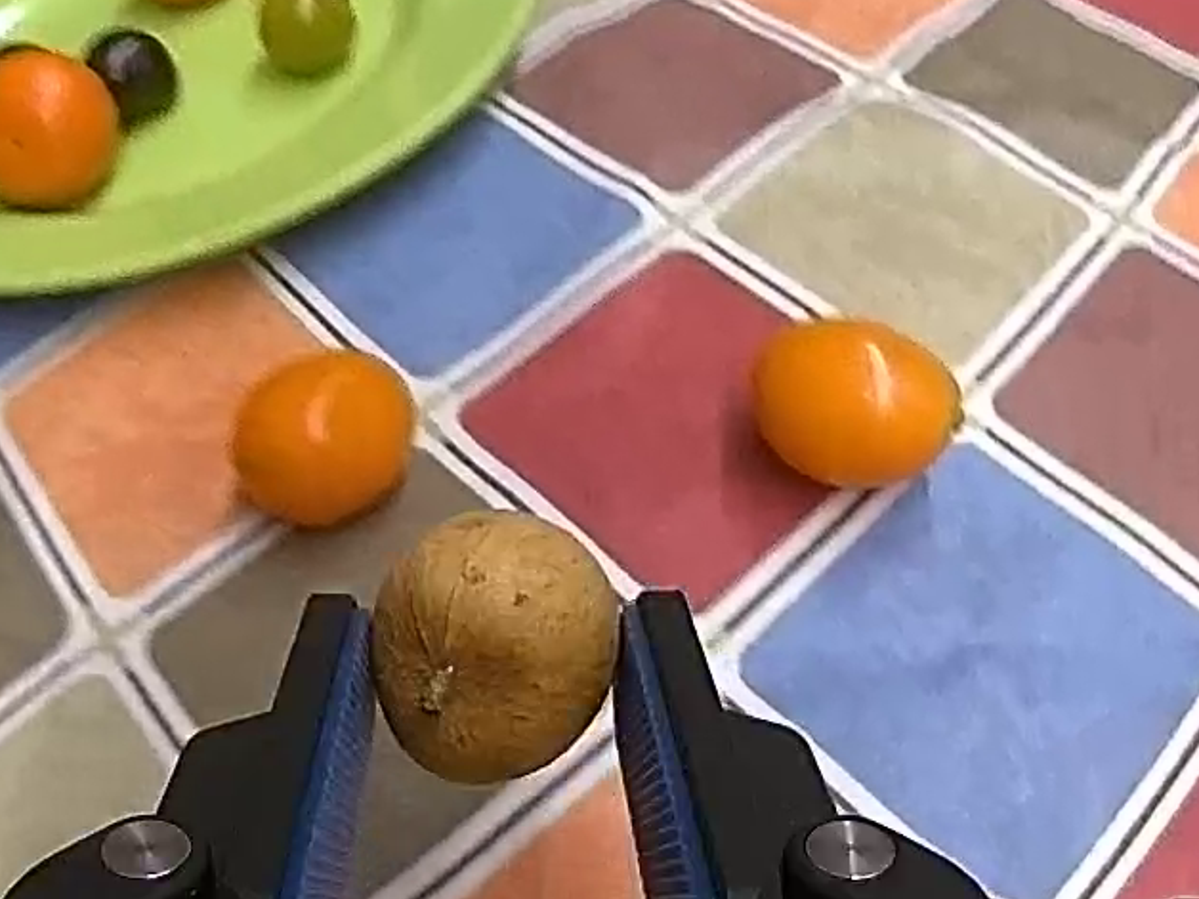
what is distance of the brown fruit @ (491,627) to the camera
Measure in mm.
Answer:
around 105mm
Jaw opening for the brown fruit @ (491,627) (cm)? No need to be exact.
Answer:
around 3cm
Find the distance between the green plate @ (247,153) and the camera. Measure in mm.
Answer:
around 295mm
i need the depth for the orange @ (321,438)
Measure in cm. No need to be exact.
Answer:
around 20cm
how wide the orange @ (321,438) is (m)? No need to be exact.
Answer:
around 0.03m
